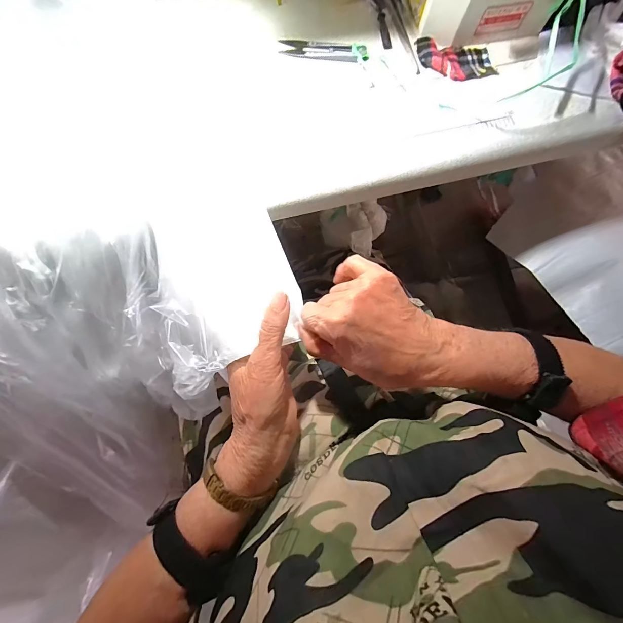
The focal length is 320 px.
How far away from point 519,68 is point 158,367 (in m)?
0.494

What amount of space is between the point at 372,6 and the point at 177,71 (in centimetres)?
23.7

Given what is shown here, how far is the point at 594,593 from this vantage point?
134 mm

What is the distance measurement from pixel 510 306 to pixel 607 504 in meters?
0.883

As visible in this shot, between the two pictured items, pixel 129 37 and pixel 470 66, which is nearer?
pixel 129 37

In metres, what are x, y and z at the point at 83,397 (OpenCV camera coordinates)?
(-0.252, 0.095, 0.348)

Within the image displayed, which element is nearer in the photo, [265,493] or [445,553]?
[445,553]

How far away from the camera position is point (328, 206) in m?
0.346

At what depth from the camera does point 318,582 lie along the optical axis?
0.173 meters

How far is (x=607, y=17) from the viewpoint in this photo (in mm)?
340

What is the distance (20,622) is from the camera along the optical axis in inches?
25.86

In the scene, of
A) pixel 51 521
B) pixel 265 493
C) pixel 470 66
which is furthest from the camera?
pixel 51 521

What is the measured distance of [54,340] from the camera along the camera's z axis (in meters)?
0.316

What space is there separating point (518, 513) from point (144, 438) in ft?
1.426

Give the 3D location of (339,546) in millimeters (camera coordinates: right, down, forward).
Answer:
(17, 139, 186)

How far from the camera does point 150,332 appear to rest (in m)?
0.281

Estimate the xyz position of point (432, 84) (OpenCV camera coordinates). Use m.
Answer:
(0.133, -0.249, 0.346)

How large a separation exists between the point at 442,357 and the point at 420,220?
0.789 meters

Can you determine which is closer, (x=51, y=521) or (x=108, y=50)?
(x=108, y=50)

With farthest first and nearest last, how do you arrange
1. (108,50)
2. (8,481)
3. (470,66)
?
(8,481)
(470,66)
(108,50)

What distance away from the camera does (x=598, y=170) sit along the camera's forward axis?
19.44 inches

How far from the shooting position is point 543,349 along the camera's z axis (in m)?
0.259

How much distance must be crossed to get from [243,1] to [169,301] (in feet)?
1.221
